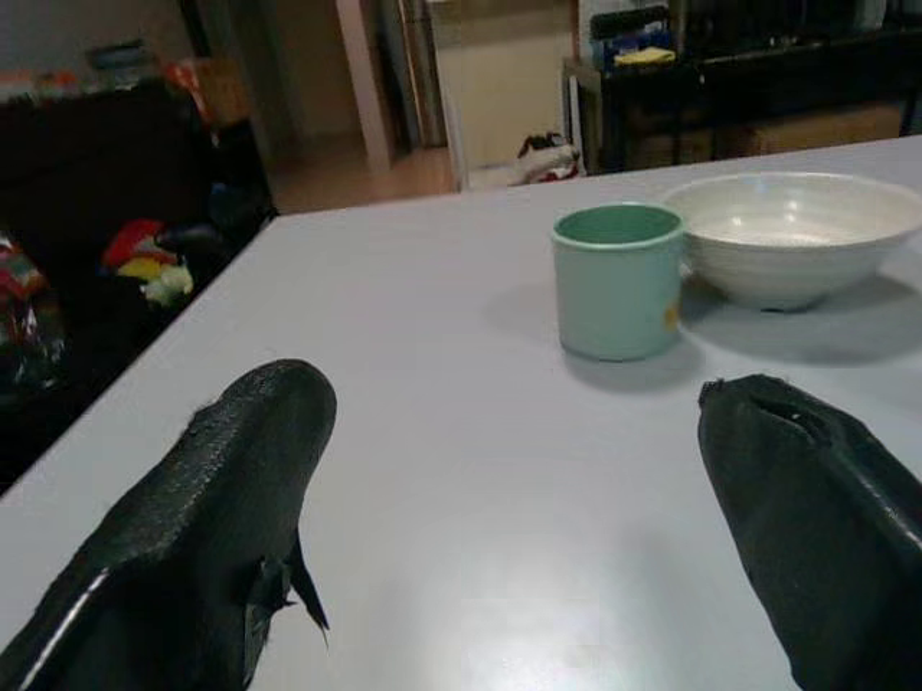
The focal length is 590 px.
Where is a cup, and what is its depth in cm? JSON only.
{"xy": [620, 281], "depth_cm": 33.6}
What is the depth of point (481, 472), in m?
0.305
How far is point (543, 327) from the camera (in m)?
0.429
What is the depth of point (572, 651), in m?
0.215
